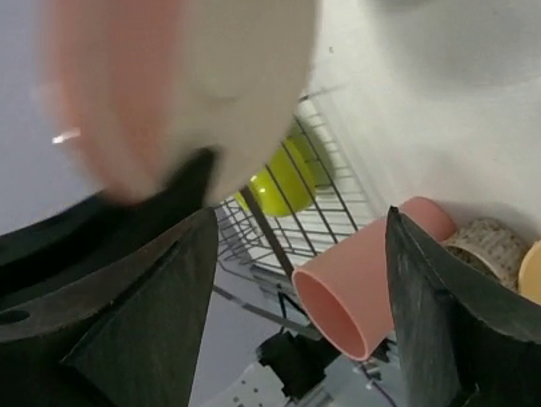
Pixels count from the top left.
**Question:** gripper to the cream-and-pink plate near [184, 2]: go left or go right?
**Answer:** Left.

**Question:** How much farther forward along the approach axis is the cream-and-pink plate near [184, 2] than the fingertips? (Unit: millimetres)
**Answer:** 129 millimetres.

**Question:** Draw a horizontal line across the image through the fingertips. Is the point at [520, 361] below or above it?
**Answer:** Below.

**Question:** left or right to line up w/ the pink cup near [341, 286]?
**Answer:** Right.

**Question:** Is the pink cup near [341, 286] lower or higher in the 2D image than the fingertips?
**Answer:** Lower.

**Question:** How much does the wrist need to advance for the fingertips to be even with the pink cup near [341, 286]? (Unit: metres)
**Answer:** 0.092 metres.

